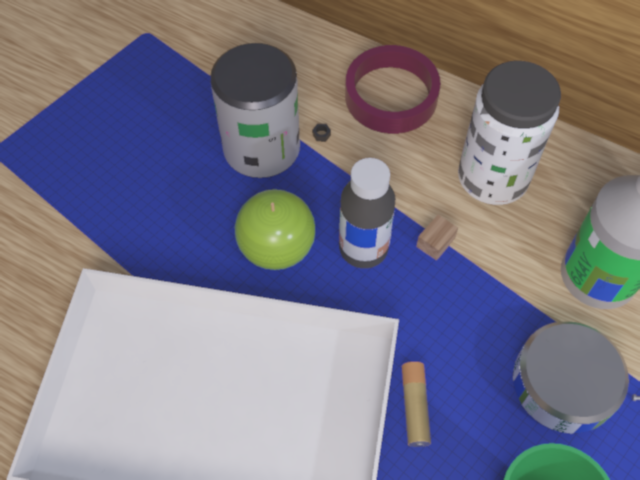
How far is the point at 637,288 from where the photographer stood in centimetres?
67.1

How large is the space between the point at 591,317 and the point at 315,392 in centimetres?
24.7

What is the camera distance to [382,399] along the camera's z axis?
2.143 ft

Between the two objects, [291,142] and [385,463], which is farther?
[291,142]

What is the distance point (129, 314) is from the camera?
691 mm

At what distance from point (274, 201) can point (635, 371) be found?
332mm

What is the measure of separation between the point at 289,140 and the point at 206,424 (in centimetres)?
26.1

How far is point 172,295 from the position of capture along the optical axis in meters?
0.682

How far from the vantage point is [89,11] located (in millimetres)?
870

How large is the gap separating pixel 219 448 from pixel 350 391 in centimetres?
11.4

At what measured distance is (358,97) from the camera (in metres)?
0.780

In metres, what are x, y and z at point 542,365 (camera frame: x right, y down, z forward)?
(0.175, 0.099, 0.633)

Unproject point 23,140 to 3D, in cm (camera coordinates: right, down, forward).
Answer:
(-28.9, -9.7, 78.5)

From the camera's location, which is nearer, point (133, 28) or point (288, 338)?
point (288, 338)

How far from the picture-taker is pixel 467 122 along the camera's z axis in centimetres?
79.5

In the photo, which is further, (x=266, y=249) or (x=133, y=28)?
(x=133, y=28)

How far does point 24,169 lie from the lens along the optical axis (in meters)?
0.768

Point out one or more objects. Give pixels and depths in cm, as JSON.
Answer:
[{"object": "bottle", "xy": [366, 214], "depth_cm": 64.0}]
